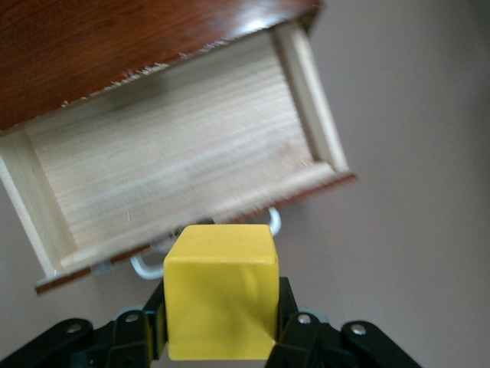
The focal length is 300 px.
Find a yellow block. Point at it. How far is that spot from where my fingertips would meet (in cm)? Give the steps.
Where the fingertips would meet: pixel (227, 293), depth ≈ 16.4 cm
Yellow block: pixel (220, 267), depth ≈ 12.5 cm
Forward = object depth - fingertip depth = 12.5 - 16.4 = -3.9 cm
Right of the fingertips ≈ -0.1 cm
Down from the fingertips ≈ -2.5 cm
Distance = √(forward² + right² + down²) = √((-3.9)² + (-0.1)² + (-2.5)²) = 4.6 cm
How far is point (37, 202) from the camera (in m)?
0.306
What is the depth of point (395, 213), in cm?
47.1
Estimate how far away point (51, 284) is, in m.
0.274
